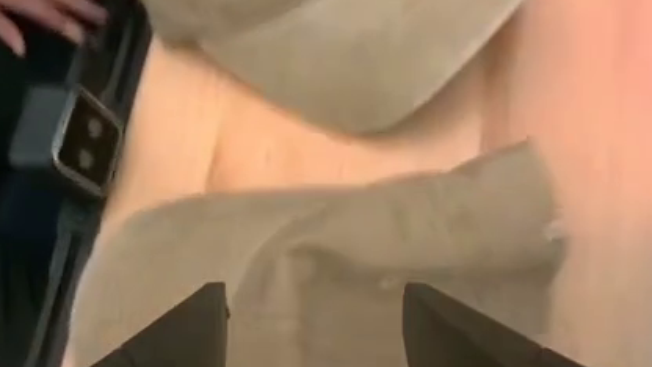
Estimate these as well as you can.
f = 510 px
depth of the spot at pixel 519,309
=> The depth is 0.23 m.
What's the z-distance of the spot at pixel 88,239 from the camera?
=> 0.28 m from the camera.
What is the direct line distance between the spot at pixel 88,239 and the spot at pixel 295,331?
=> My estimate is 0.15 m.
How much distance separates the camera from the spot at pixel 295,331?
=> Roughly 0.19 m.
Looking at this photo, is the spot at pixel 297,242 or the spot at pixel 246,135 farther from where the picture was taken?
=> I think the spot at pixel 246,135.
How far does the camera sit from the spot at pixel 630,348?
=> Approximately 0.23 m.
i need the depth for the spot at pixel 615,54
=> Close to 0.29 m.
